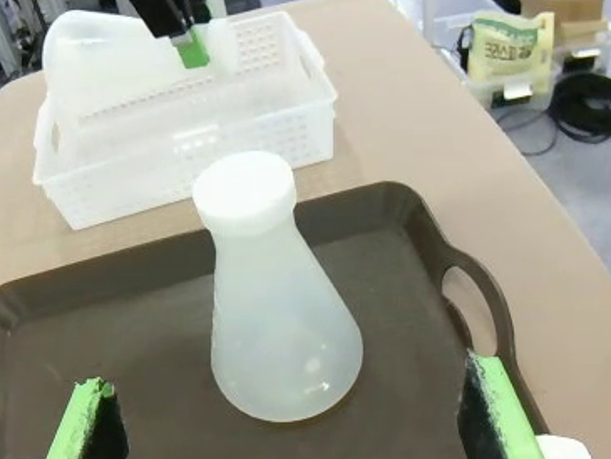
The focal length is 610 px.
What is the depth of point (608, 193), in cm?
167.6
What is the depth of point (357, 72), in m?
0.687
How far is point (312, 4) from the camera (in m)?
0.834
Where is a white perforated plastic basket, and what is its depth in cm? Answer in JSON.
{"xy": [139, 154], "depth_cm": 51.8}
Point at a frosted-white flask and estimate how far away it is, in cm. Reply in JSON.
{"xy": [285, 330], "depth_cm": 34.2}
